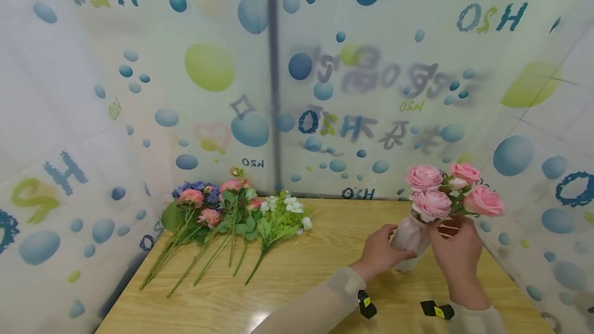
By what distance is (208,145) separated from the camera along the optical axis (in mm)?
726

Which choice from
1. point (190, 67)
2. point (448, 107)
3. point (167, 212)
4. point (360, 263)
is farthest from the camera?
point (167, 212)

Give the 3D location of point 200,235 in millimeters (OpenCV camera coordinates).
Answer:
(-300, 228, 655)

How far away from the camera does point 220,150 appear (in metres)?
0.740

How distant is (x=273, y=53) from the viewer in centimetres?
54.1

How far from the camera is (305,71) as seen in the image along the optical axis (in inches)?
23.04

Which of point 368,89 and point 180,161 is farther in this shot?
point 180,161

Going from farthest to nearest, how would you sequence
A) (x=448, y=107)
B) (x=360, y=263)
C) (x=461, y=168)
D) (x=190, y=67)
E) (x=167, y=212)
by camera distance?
(x=167, y=212) > (x=448, y=107) > (x=190, y=67) > (x=360, y=263) > (x=461, y=168)

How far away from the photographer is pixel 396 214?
2.572ft

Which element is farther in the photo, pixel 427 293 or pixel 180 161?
pixel 180 161

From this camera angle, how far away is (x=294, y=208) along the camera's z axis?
0.670 metres

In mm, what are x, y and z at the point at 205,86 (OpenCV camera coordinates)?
(-262, -244, 604)

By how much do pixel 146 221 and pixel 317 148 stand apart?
54.7 cm

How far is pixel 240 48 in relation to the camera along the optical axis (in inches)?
21.26

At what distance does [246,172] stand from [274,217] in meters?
0.231

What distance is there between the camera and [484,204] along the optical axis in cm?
38.4

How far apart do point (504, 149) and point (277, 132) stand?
2.152 feet

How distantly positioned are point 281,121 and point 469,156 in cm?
60.7

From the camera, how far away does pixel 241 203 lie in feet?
2.326

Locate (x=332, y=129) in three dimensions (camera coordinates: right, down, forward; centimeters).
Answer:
(9.7, -13.0, 70.3)

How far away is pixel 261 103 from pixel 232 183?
11.83 inches

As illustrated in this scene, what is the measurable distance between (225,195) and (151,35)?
0.492 m

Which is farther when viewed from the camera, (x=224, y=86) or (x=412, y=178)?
(x=224, y=86)
